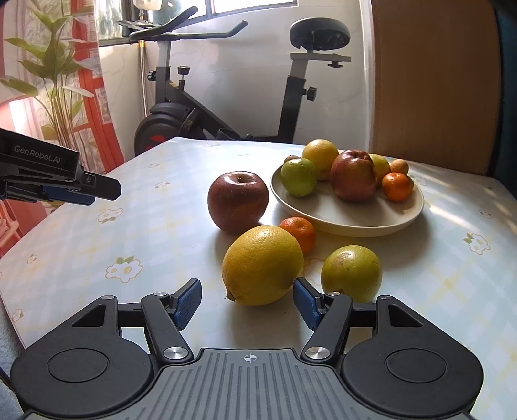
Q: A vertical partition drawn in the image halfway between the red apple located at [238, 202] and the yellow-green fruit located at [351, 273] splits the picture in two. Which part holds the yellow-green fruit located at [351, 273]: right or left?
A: Right.
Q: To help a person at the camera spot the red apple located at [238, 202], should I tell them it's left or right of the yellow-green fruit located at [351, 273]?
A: Left.
